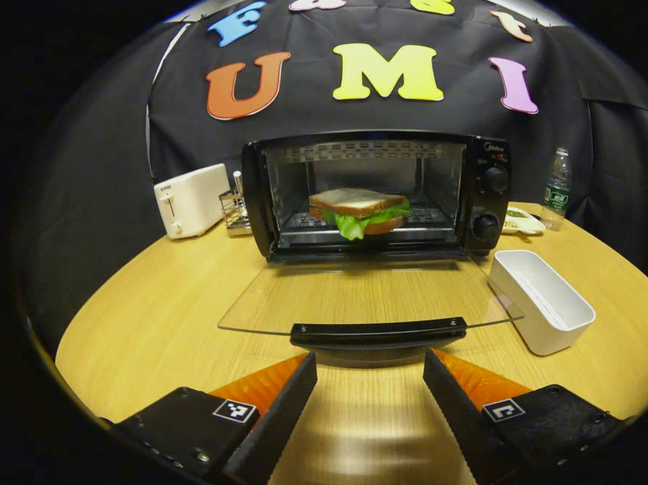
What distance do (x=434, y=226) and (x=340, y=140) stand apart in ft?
0.561

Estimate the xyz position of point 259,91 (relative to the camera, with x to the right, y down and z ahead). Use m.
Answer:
(-0.228, -0.522, 0.563)

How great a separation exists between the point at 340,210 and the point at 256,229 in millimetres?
116

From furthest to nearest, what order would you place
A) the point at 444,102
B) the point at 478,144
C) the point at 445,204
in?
1. the point at 444,102
2. the point at 445,204
3. the point at 478,144

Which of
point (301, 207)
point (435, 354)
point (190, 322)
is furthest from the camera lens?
point (301, 207)

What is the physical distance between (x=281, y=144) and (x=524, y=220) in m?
0.455

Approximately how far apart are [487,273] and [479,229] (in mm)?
69

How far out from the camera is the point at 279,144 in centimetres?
24.4

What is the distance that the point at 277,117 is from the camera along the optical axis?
23.18 inches

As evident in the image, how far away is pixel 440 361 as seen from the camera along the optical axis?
0.107 m

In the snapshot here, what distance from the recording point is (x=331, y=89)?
54.0 centimetres

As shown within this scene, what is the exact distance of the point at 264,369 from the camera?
11.5 cm

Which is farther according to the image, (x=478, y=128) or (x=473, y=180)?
(x=478, y=128)

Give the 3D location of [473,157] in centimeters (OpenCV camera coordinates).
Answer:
(16.0, -11.4, 20.8)

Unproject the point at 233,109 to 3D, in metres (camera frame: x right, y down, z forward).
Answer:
(-0.312, -0.471, 0.589)

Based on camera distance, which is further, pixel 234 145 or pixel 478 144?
pixel 234 145

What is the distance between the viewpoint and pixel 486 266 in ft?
0.849

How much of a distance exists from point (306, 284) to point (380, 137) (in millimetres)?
212

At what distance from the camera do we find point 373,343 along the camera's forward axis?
0.156m

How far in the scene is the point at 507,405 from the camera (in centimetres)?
4.7

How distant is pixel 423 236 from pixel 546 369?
0.753 feet

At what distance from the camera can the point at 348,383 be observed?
6.07 inches

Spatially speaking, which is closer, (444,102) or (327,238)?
(327,238)
